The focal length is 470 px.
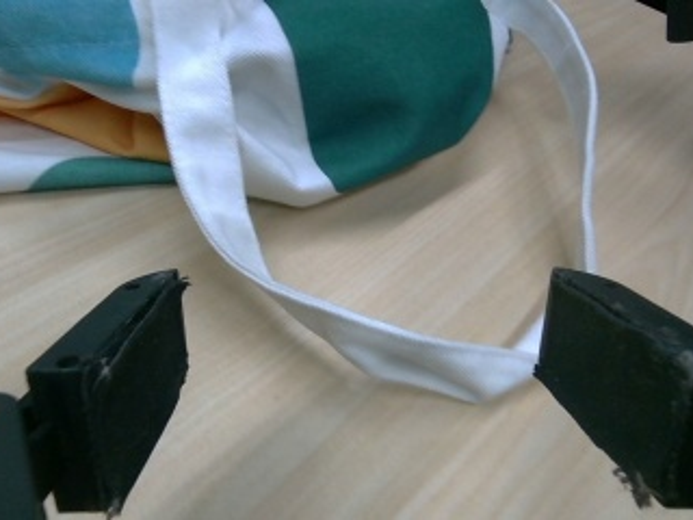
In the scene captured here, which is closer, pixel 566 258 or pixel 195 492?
pixel 195 492

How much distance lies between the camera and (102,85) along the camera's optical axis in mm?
167

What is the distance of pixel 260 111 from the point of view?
17.1 centimetres

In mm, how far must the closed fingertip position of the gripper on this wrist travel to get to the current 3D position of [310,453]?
59

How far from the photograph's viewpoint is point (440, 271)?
0.196m

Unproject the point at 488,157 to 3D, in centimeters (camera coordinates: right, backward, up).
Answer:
(7.5, -25.3, 5.5)

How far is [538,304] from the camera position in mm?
195

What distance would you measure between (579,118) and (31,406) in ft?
0.815

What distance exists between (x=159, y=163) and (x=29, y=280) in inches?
2.66

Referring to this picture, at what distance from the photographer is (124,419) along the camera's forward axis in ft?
0.228

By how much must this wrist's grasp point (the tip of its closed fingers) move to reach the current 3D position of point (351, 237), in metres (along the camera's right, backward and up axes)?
(-0.003, -0.084, 0.017)

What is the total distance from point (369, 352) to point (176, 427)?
0.203 ft

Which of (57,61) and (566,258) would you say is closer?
(57,61)

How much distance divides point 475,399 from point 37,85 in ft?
0.680

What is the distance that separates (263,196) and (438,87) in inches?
3.18

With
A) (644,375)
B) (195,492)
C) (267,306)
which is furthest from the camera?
(267,306)

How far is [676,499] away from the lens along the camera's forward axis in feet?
0.219

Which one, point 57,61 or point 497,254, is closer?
point 57,61

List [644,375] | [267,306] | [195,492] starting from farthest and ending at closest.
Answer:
[267,306] > [195,492] > [644,375]

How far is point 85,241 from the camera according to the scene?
0.170 meters

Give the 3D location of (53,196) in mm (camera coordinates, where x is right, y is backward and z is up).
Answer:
(-116, -180, 25)

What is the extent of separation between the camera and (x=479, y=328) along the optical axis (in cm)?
18.1

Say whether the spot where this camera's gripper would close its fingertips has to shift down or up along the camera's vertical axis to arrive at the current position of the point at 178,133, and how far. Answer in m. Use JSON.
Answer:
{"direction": "up", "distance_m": 0.049}

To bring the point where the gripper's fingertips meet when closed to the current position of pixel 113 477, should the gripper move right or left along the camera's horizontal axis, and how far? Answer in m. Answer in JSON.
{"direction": "left", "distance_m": 0.039}

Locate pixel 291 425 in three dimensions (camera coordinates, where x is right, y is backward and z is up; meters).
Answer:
(-0.017, -0.144, -0.051)

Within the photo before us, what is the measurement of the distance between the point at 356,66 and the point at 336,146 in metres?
0.031

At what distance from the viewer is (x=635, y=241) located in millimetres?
234
